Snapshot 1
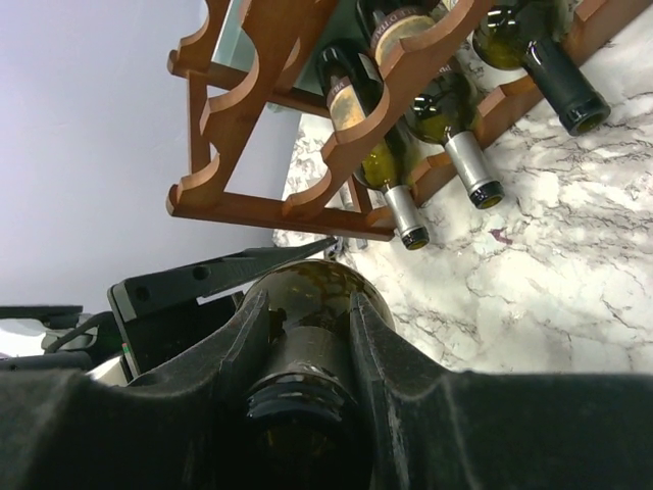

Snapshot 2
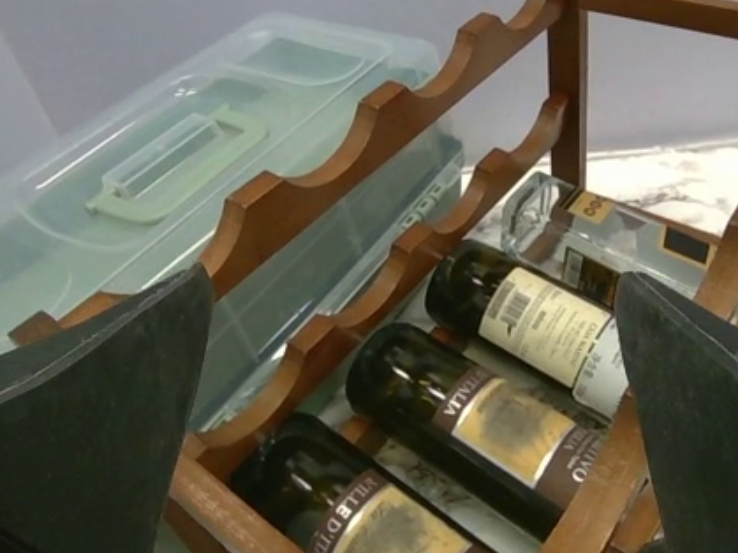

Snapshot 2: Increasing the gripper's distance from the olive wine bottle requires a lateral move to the left.
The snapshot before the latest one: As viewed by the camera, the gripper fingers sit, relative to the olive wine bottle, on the left.
